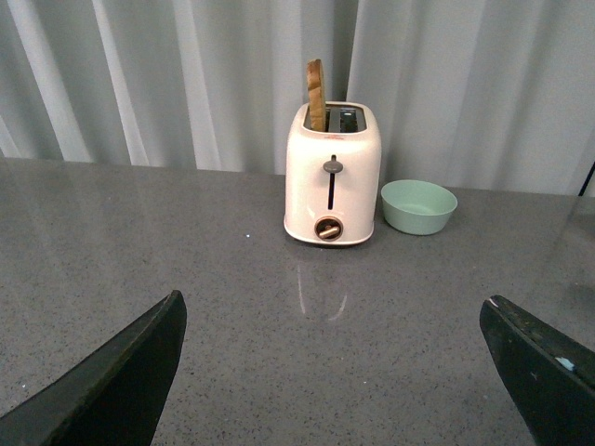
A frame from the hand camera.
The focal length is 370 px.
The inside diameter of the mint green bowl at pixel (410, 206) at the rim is 12.4 centimetres.
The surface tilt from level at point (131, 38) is 88 deg.
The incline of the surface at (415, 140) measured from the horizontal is 86 deg.
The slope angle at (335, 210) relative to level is 88 deg.
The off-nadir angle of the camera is 59 deg.
